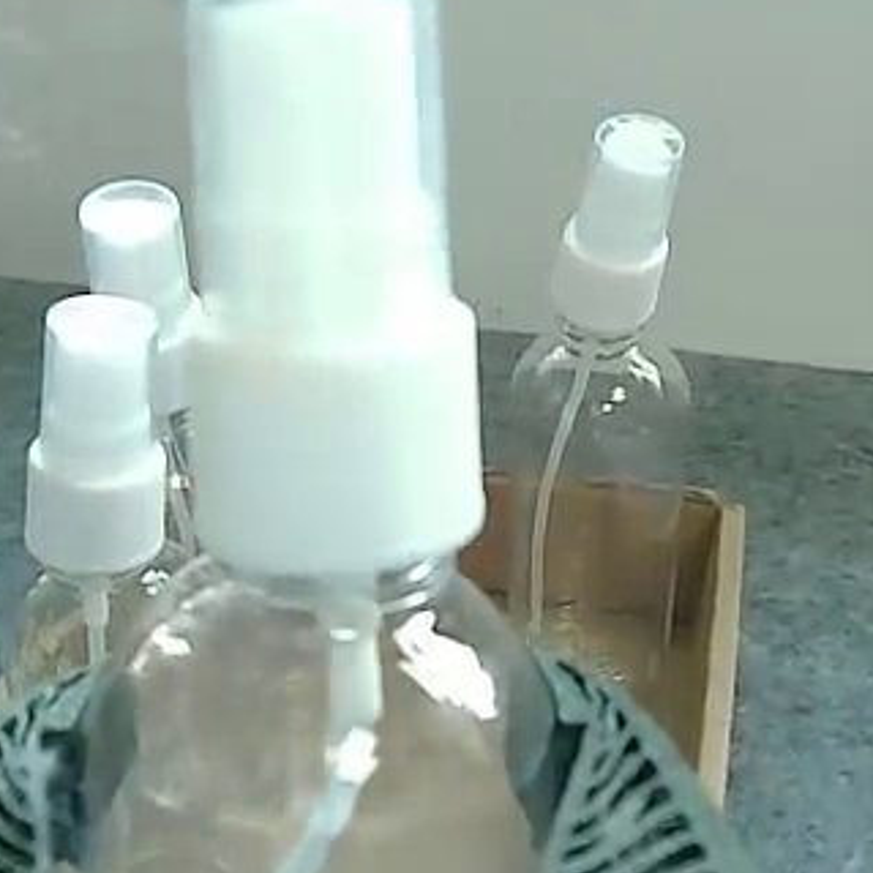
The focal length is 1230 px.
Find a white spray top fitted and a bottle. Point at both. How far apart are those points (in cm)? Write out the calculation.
White spray top fitted: pixel (607, 282), depth ≈ 25.3 cm
Bottle: pixel (598, 399), depth ≈ 27.4 cm
Difference in the image plane ≈ 2.3 cm
Depth difference = 27.4 - 25.3 = 2.1 cm
Straight-line distance = √(difference in the image plane² + depth difference²) = √(2.3² + 2.1²) = 3.1 cm
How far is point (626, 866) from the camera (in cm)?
9.3
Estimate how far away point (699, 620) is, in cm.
30.6
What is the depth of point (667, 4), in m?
0.41
